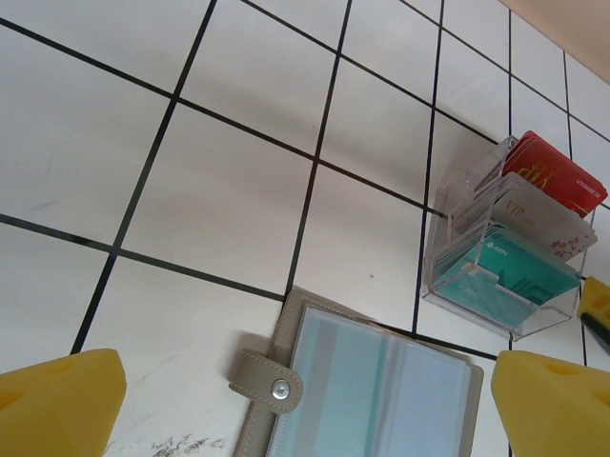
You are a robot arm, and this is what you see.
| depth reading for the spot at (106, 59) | 22 centimeters |
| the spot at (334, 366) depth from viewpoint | 22 centimeters |
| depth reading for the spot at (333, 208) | 26 centimeters |
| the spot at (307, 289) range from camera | 24 centimeters |
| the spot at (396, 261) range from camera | 27 centimeters |
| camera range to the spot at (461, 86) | 36 centimeters |
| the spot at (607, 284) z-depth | 39 centimeters |
